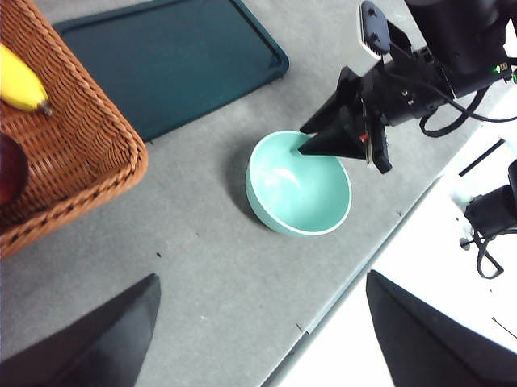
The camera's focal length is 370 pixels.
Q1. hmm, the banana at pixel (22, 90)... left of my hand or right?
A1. Left, no doubt.

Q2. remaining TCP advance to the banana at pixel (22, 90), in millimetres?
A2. The banana at pixel (22, 90) is 218 mm ahead.

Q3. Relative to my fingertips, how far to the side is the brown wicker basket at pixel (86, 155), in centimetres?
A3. 16.7 cm to the left, roughly.

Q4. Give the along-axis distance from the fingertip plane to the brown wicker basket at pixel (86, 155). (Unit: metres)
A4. 0.231 m ahead.

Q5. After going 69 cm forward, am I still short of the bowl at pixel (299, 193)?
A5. no

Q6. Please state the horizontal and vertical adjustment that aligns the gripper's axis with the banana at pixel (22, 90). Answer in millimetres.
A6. Shift 206 mm to the left and 44 mm up.

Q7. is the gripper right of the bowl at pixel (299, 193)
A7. no

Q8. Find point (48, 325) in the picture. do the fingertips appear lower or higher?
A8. The fingertips are higher in the picture.

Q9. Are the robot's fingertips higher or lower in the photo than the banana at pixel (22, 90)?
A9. In the photo, the robot's fingertips appear lower than the banana at pixel (22, 90).

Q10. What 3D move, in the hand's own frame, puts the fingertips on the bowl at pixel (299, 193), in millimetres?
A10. In gripper coordinates, the offset from the fingertips to the bowl at pixel (299, 193) is 41 mm to the right, 83 mm down and 308 mm forward.

